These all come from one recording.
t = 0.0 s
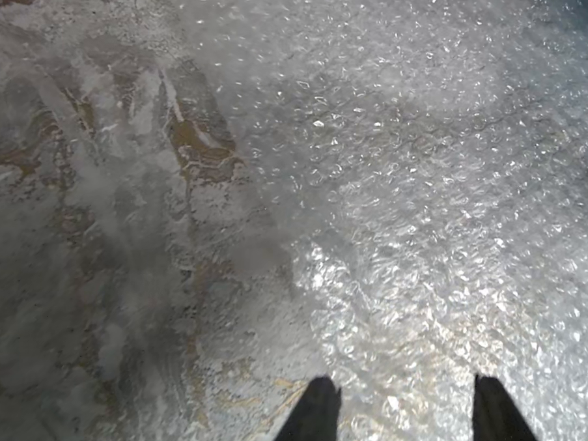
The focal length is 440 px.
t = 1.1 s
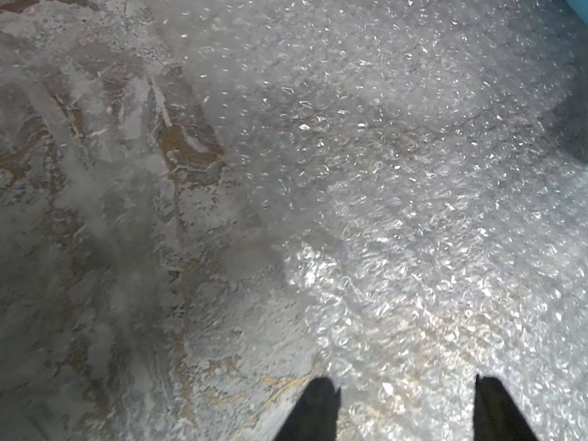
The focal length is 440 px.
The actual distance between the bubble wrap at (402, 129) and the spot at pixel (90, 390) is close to 16.0 cm.
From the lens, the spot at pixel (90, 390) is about 19.0 cm away.
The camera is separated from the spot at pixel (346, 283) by 20.2 cm.
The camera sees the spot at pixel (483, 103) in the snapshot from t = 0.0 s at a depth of 20.9 cm.
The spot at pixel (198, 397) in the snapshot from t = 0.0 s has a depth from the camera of 18.5 cm.
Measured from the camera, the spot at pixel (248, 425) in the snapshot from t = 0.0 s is 18.5 cm away.
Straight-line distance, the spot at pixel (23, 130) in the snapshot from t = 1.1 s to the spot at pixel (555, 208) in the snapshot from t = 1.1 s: 24.8 cm.
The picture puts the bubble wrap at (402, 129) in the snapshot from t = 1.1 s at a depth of 21.5 cm.
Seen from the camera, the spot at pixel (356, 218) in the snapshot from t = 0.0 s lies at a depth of 19.6 cm.
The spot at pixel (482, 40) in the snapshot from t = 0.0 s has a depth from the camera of 21.3 cm.
